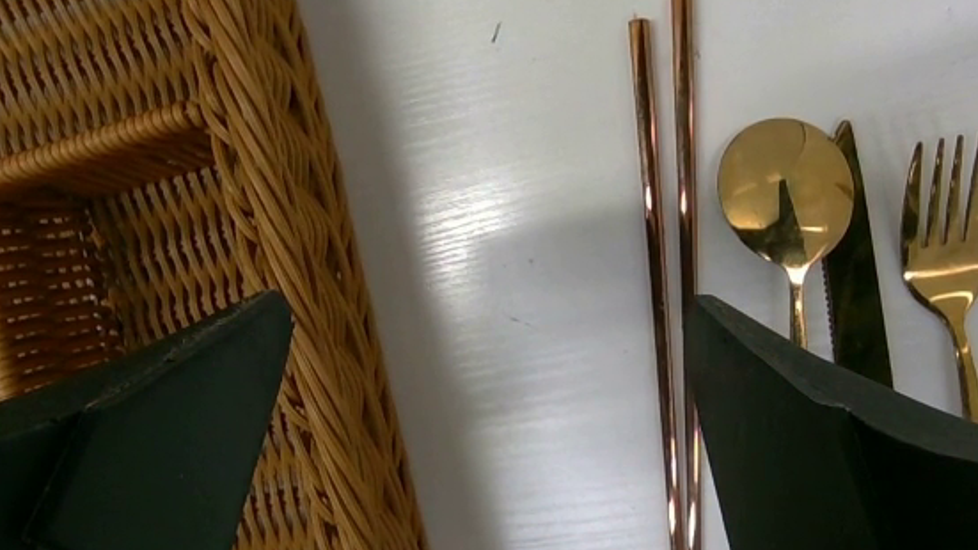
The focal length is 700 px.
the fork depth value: 21 centimeters
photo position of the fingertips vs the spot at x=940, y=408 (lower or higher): higher
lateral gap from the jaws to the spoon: right 9 centimeters
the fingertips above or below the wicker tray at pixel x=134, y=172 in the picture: below
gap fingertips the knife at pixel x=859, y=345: 14 centimeters
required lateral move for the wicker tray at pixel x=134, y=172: left
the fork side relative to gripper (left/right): right
